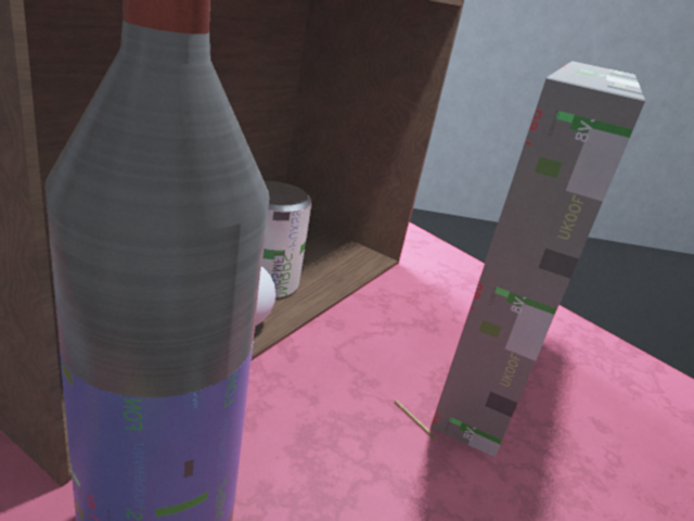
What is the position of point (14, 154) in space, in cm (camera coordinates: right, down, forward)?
(-15.7, -5.0, 25.3)

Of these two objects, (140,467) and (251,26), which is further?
(251,26)

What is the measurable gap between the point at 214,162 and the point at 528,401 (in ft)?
1.379

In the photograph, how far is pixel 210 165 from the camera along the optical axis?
198 millimetres

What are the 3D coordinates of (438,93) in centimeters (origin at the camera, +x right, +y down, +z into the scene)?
(10.5, -19.1, 61.3)

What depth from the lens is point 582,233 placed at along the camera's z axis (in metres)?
0.347

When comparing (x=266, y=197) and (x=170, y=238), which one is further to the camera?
(x=266, y=197)

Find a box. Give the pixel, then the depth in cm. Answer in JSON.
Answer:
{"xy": [537, 245], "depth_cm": 36.2}

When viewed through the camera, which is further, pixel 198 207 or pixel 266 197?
pixel 266 197

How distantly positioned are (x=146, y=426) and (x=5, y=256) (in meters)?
0.137

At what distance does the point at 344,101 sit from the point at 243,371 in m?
0.500

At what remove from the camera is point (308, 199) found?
0.558 meters

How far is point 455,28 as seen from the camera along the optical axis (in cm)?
58.1

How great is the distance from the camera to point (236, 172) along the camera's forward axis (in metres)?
0.208

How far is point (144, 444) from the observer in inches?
9.27

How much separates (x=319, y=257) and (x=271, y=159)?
0.157m

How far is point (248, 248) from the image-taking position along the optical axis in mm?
219

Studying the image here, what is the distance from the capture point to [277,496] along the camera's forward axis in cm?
37.2
